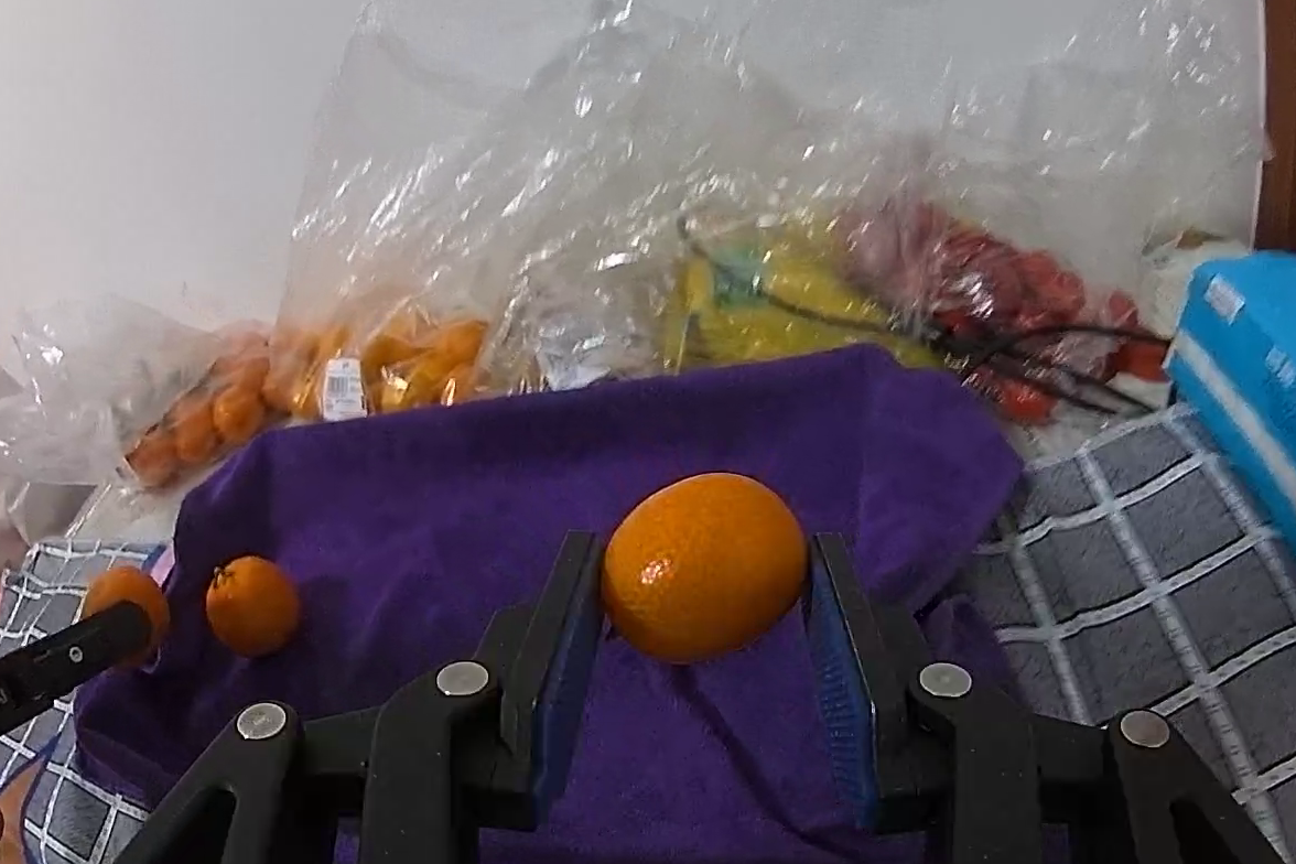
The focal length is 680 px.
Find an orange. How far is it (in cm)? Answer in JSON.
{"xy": [705, 561], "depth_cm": 10.2}
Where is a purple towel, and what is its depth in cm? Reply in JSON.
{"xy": [700, 844], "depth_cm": 15.0}
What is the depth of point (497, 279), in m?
0.359
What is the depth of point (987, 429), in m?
0.230
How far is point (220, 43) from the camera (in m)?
0.335
